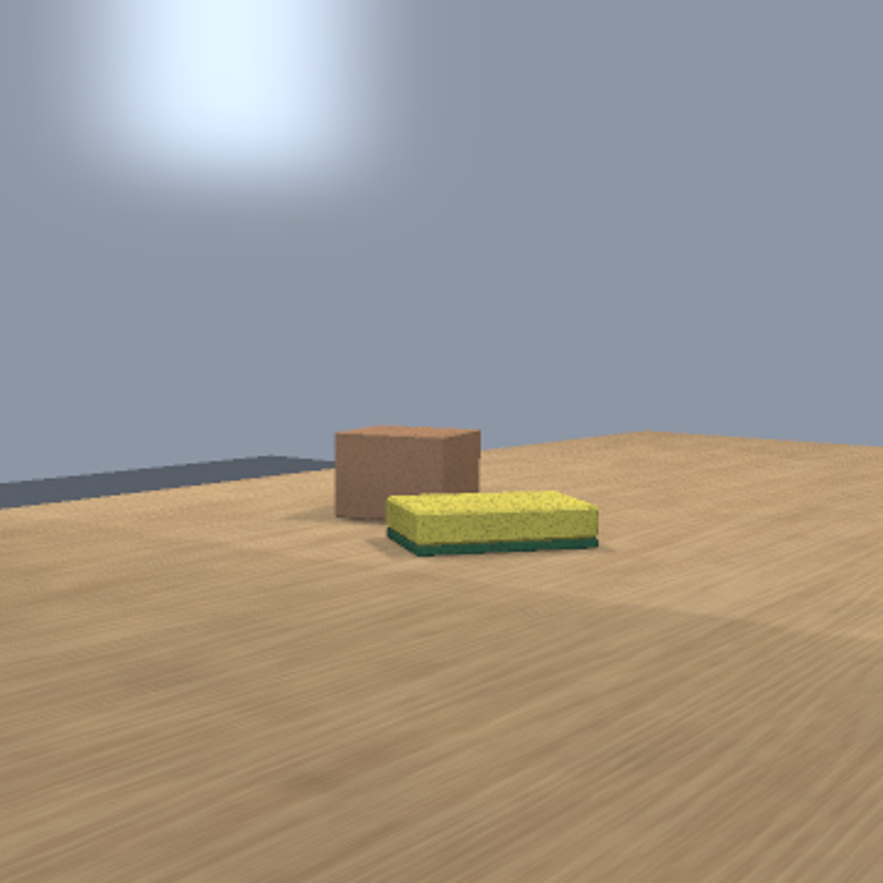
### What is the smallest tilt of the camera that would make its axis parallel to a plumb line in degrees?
85 deg

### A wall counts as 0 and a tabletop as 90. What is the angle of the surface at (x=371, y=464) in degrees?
0 deg

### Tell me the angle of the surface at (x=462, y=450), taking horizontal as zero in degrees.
90 deg

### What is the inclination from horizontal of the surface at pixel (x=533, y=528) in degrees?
88 deg

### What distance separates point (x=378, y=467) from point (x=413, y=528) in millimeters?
136 mm

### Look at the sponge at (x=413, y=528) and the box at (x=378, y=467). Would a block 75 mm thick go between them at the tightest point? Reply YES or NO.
NO

